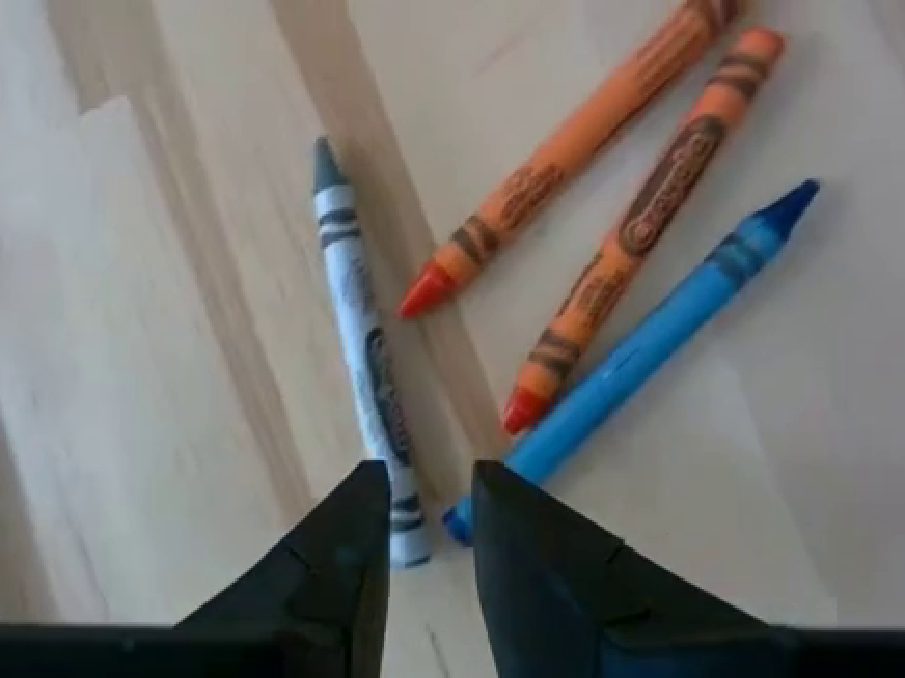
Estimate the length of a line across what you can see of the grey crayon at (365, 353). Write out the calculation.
Physical size ≈ 9.0 cm
Endpoints: (317, 142), (414, 565)
Size in the image = √((414 − 317)² + (565 − 142)²) = 434 px
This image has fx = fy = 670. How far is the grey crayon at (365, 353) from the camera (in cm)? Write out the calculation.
Distance = focal length × physical size ÷ size in the image = 670 × 9.0 ÷ 434 = 13.9 cm
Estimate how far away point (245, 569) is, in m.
0.149
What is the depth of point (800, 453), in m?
0.122
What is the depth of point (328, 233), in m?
0.140
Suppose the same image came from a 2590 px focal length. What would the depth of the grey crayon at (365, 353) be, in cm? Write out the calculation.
Distance = focal length × physical size ÷ size in the image = 2590 × 9.0 ÷ 434 = 53.7 cm
